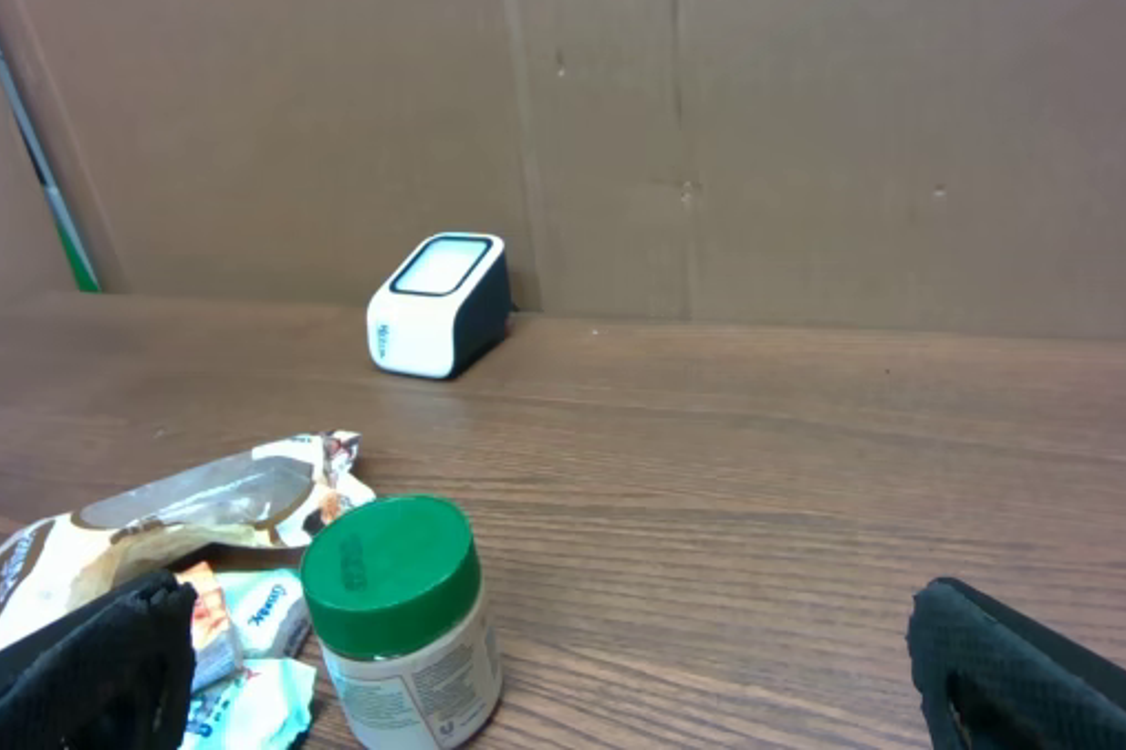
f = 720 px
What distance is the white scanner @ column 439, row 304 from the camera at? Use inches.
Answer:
22.8
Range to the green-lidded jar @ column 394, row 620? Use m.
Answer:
0.249
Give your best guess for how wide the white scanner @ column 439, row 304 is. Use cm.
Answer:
12.8
